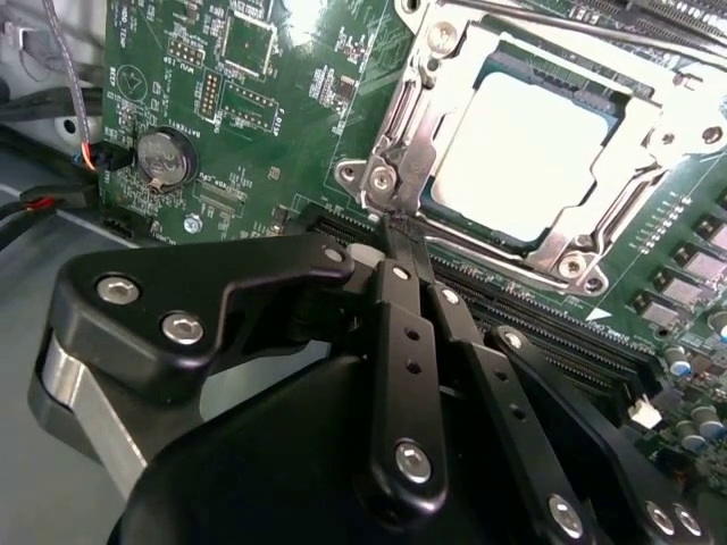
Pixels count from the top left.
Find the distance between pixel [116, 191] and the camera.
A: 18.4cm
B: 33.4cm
A: 18.4cm
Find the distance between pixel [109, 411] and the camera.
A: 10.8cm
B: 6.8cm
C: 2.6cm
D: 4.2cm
B: 6.8cm
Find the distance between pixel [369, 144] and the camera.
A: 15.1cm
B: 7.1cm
A: 15.1cm
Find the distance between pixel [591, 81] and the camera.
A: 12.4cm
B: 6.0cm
A: 12.4cm
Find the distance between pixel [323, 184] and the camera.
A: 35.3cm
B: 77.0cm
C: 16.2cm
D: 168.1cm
C: 16.2cm
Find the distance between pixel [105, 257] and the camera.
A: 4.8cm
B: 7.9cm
B: 7.9cm
